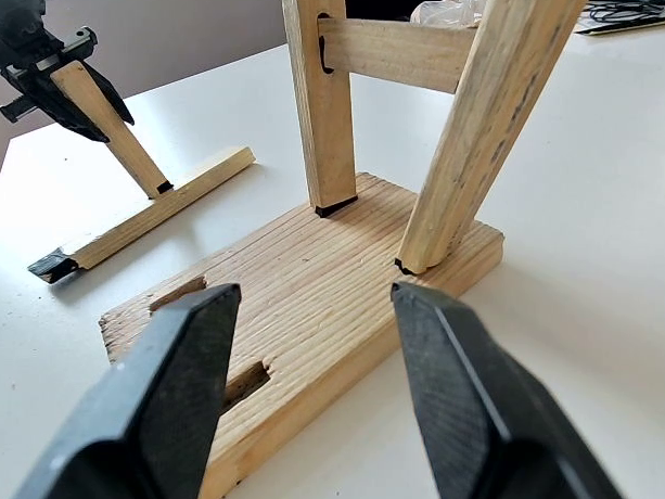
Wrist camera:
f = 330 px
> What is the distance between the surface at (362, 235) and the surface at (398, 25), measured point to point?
Approximately 11 cm.
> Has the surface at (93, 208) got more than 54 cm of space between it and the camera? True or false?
False.
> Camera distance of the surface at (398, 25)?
Approximately 16 cm.
